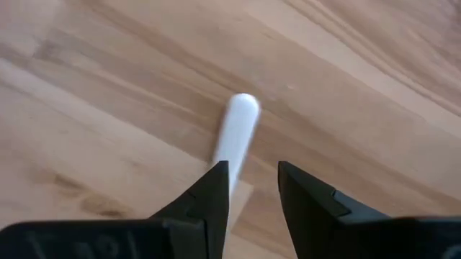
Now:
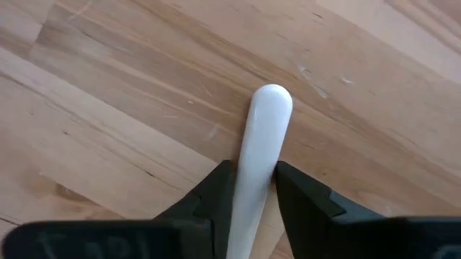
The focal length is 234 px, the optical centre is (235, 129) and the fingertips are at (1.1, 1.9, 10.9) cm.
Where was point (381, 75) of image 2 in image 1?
[318, 83]
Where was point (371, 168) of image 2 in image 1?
[312, 155]
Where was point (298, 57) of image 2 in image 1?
[254, 69]
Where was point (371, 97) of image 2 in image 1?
[310, 100]
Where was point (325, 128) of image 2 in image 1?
[275, 125]
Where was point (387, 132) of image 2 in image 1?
[324, 127]
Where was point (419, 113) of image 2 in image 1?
[348, 112]
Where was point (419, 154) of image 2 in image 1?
[350, 145]
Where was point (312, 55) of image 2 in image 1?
[264, 68]
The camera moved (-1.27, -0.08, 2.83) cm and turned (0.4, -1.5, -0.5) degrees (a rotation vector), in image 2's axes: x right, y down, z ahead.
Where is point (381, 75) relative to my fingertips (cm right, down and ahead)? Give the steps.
Same point in image 1: (318, 83)
Lens distortion: small
Corrected for the turn = (318, 83) rotated by (-0.4, 1.5, 0.5) degrees = (325, 85)
Disparity in x = 325 - 381 = -56 px
Pixels from centre = 325 - 235 = 90 px
Depth = (focal length * move right - pixels from centre * move ahead) / disparity = (234 * (-1.27) - 90 * 2.83) / (-56) = (-297.18 - 254.7) / (-56) = -551.88 / (-56) = 9.9 cm
Right of the camera = (x - centre x) * depth / focal length = (381 - 235) * 9.9 / 234 = 6.2 cm
Down from the camera = (y - centre y) * depth / focal length = (75 - 129) * 9.9 / 234 = -2.3 cm
Offset = (right, down, depth) - fingertips = (6.2, -2.3, 9.9) - (1.1, 1.9, 10.9) = (5.1, -4.2, -1.0) cm
Between the fingers? no
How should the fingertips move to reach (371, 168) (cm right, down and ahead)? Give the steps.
Same point in image 1: (312, 155)
Lens distortion: small
Corrected for the turn = (312, 155) rotated by (-0.4, 1.5, 0.5) degrees = (319, 158)
Disparity in x = 319 - 371 = -52 px
Pixels from centre = 319 - 235 = 84 px
Depth = (focal length * move right - pixels from centre * move ahead) / disparity = (234 * (-1.27) - 84 * 2.83) / (-52) = (-297.18 - 237.72) / (-52) = -534.9 / (-52) = 10.3 cm
Right of the camera = (x - centre x) * depth / focal length = (371 - 235) * 10.3 / 234 = 6.0 cm
Down from the camera = (y - centre y) * depth / focal length = (168 - 129) * 10.3 / 234 = 1.7 cm
Offset = (right, down, depth) - fingertips = (6.0, 1.7, 10.3) - (1.1, 1.9, 10.9) = (4.9, -0.2, -0.6) cm
Between the fingers? maybe
